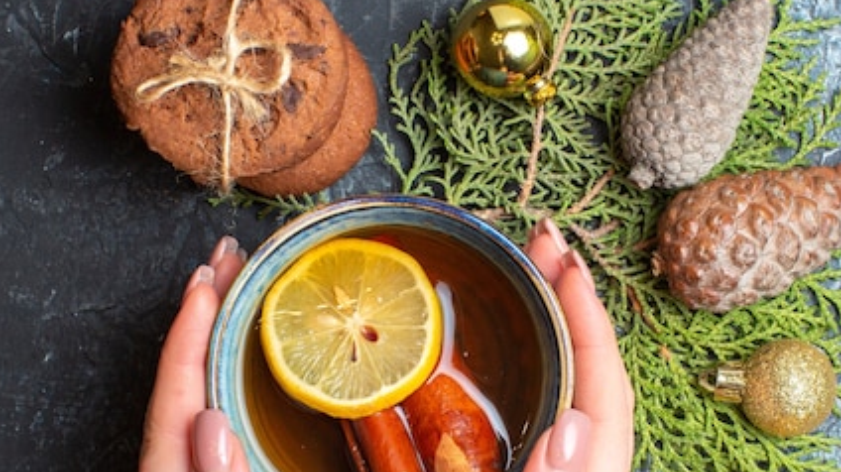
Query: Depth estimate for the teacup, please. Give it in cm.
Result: 53.7
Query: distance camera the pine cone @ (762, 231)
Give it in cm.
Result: 54.3
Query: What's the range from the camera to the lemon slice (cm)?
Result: 51.5
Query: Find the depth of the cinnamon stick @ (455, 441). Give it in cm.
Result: 52.1
